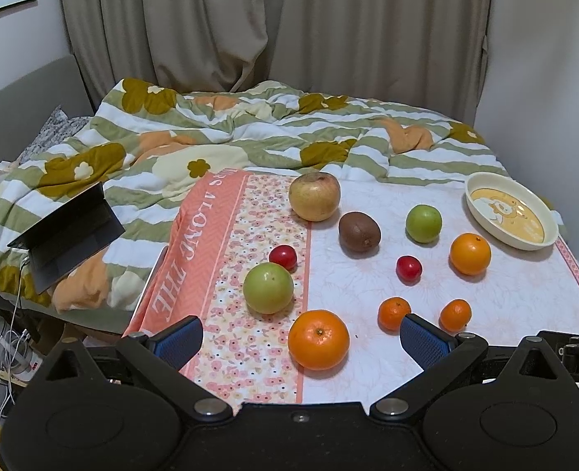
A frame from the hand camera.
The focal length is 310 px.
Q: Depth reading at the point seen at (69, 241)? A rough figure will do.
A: 27 inches
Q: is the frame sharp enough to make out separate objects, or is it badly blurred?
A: It's sharp enough, with clear edges on the separate objects.
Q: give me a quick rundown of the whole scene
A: A table in a bedroom holds a scatter of round fruit-like items and a pale oval dish. Behind it is a bed with a patterned cover, with curtains along the back wall. Dark gripper parts with blue pads reach in from the bottom edge.
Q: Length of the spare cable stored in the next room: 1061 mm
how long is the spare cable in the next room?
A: The spare cable is 1061 mm long.
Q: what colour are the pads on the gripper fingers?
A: The gripper pads are blue.
